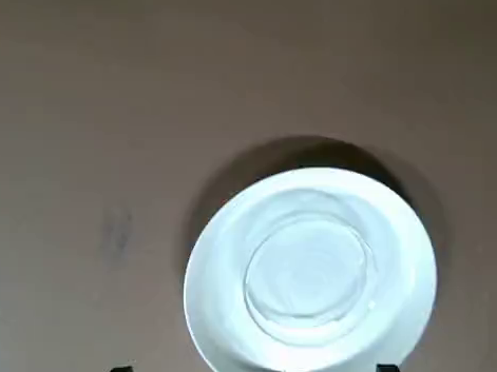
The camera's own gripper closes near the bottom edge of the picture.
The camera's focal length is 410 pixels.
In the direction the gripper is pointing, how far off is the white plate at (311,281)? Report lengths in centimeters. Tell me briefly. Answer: Approximately 15.6cm.
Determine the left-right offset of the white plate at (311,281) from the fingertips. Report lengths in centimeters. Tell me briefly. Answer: Close to 3.1cm to the right.
